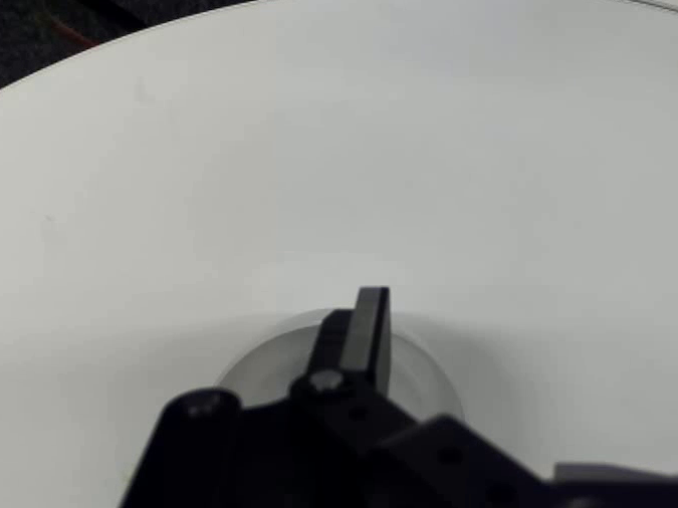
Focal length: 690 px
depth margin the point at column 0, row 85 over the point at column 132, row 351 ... 68.2 cm
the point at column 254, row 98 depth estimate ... 41.4 cm
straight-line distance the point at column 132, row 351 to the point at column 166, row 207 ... 9.8 cm
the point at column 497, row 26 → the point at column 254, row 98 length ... 15.0 cm
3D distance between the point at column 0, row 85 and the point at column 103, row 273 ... 83.6 cm
